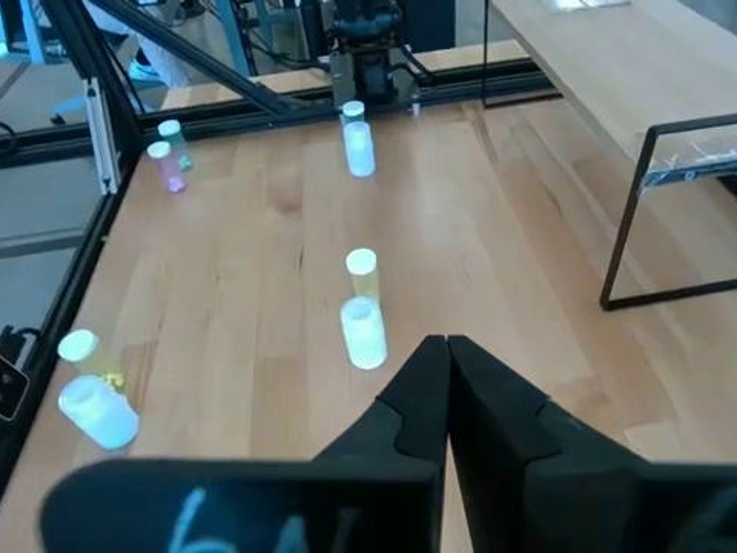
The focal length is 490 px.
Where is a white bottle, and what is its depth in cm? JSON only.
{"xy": [99, 409], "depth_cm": 36.0}
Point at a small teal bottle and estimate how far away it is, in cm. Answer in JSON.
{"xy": [171, 129], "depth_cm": 63.8}
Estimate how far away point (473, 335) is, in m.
0.442
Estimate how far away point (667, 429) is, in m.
0.366
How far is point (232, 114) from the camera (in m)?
0.750
